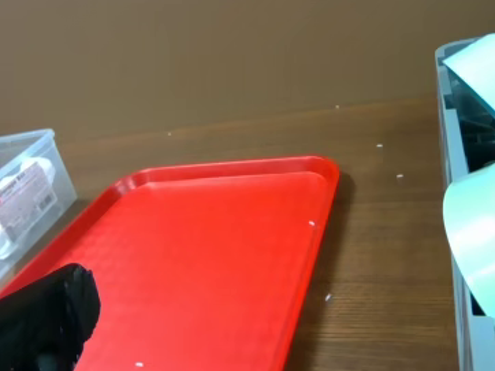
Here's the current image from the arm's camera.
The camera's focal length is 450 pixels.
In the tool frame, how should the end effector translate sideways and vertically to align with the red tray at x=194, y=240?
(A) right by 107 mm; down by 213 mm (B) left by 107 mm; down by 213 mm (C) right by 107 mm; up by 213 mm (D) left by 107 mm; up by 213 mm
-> B
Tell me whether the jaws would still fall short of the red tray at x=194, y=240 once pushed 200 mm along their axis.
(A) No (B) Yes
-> B
